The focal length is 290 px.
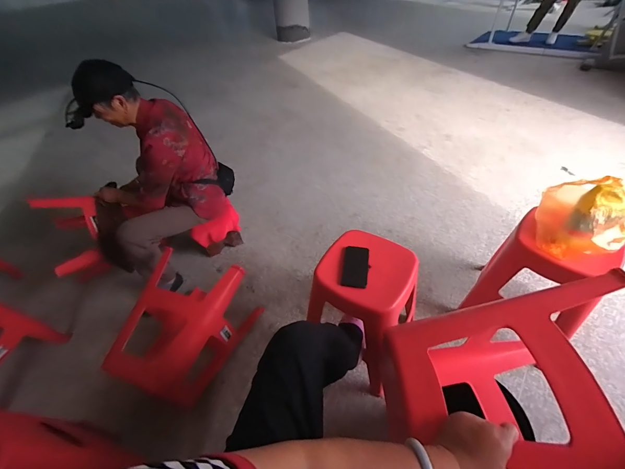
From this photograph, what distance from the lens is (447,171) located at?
6.333 ft

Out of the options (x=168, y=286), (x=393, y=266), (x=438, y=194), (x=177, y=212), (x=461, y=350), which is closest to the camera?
(x=461, y=350)

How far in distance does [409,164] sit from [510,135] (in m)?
0.922

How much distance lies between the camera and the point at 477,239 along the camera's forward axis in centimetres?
158.5

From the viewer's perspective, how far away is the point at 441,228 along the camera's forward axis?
5.470ft

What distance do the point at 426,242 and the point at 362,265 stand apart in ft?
2.722

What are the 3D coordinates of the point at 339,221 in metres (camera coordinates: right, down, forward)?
(0.165, -0.081, 1.763)

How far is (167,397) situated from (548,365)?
120.0 centimetres

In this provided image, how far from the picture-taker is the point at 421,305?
136.4cm

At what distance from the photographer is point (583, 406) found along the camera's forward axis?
44.3 centimetres

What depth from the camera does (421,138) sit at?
7.654 ft

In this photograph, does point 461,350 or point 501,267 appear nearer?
point 461,350

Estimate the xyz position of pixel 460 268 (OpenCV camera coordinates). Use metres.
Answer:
(0.727, 0.168, 1.428)

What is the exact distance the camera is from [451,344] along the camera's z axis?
2.501 feet

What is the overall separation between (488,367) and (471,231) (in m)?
1.035

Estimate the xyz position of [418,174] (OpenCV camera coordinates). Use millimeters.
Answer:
(718, -405, 1967)

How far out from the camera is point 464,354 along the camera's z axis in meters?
0.770

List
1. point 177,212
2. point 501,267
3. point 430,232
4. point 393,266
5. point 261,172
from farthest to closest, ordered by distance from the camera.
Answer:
point 261,172
point 430,232
point 177,212
point 501,267
point 393,266

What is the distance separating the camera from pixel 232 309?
1.405 meters

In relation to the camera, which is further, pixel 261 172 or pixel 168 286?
pixel 261 172

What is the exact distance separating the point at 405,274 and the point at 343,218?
920mm

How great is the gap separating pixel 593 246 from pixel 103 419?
1.742 metres
